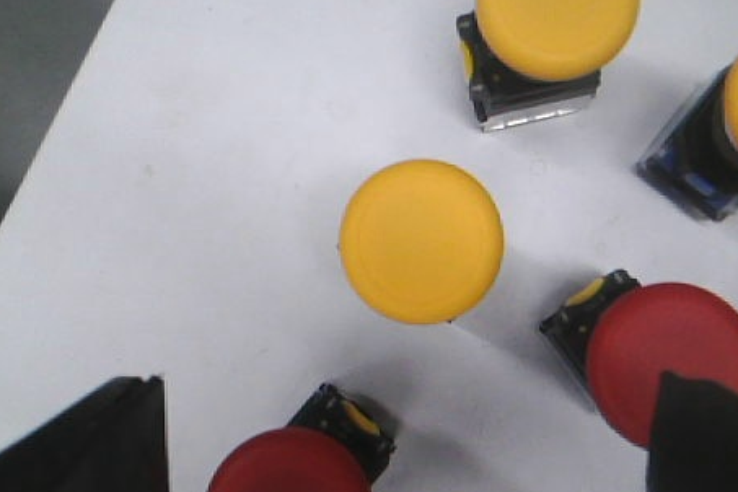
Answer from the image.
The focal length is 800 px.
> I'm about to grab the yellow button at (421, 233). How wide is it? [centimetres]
3.8 cm
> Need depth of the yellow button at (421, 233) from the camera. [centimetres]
18.5 cm
